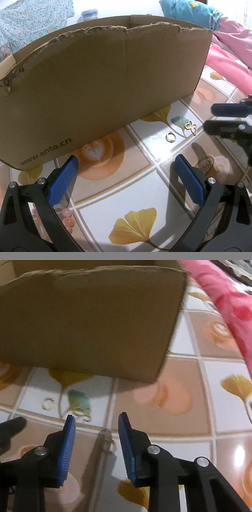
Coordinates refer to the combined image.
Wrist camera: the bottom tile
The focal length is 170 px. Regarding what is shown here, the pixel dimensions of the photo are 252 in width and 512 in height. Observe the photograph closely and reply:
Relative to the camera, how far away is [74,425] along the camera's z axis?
0.12 m

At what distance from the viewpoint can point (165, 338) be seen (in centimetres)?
12.1

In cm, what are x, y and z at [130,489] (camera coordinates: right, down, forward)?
(0.7, 8.3, 11.7)

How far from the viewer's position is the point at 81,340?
131 millimetres

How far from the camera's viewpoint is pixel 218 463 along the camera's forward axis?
12.1cm

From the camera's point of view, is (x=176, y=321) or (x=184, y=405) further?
(x=184, y=405)

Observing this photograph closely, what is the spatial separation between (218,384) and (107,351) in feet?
0.42

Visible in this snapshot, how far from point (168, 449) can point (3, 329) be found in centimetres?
18.9

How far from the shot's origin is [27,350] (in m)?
0.15

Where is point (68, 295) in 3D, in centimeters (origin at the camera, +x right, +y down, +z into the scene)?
(-3.6, -6.1, 9.5)

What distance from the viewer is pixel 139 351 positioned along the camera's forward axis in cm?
13.6

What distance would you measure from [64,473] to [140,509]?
78 millimetres

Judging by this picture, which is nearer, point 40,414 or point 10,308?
point 10,308

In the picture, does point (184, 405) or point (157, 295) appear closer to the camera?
point (157, 295)

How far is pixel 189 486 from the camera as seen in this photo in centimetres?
7.2

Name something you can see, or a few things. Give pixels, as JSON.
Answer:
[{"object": "small ring", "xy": [111, 447]}]

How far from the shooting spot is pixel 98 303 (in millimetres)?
101

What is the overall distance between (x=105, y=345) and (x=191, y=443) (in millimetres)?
114
